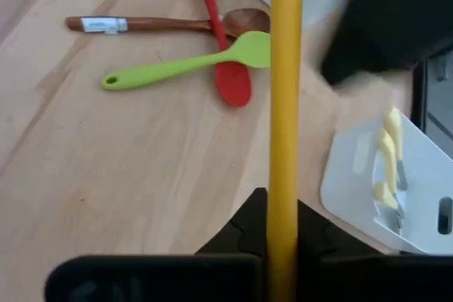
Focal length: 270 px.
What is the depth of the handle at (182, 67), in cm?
27.4
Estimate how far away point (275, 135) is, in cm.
6.8
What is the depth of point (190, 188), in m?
0.272
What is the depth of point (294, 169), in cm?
6.9
